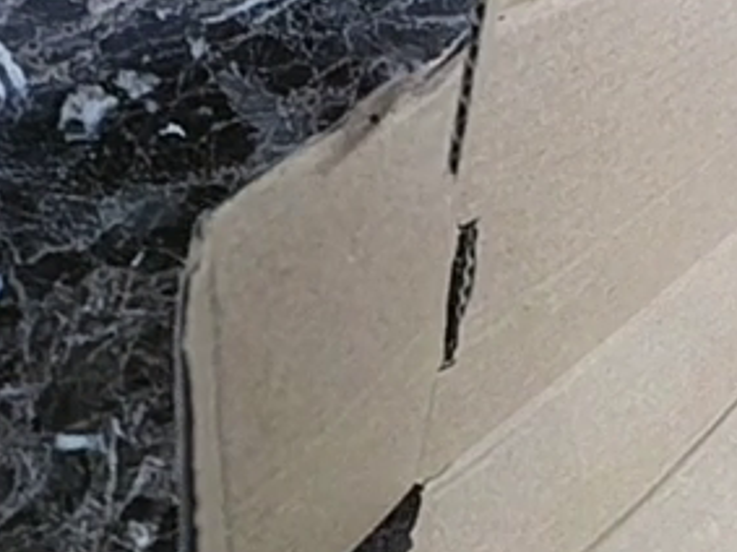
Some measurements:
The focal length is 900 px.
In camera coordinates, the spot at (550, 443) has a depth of 0.208 meters.
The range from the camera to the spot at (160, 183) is 0.215 meters.
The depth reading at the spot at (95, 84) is 0.216 meters.
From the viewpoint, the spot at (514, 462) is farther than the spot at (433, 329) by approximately 0.067 meters.
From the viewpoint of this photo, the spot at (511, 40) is 0.116 meters away.
